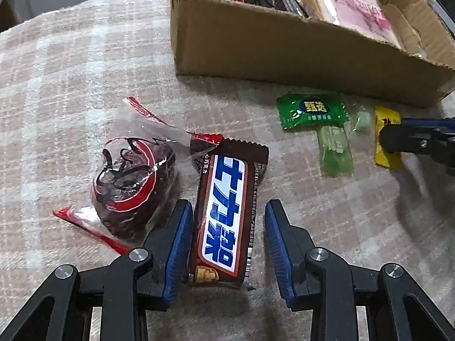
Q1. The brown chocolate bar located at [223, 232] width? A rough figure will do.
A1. About 3 cm.

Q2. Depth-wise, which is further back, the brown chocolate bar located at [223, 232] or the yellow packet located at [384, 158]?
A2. The yellow packet.

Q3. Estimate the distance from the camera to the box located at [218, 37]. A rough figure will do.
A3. About 13 cm.

